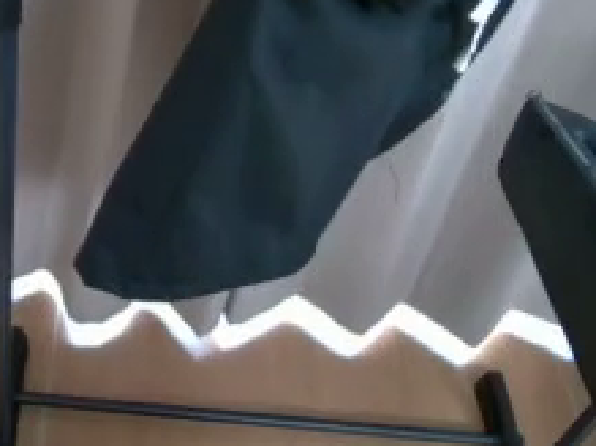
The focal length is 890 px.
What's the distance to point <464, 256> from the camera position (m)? Approximately 1.364 m
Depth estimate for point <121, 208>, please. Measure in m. Approximately 0.559 m
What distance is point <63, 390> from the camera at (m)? Approximately 1.290 m
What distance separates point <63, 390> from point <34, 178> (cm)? Approximately 32.4 cm
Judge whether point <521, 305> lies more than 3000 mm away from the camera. No
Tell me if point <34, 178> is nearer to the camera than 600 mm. No
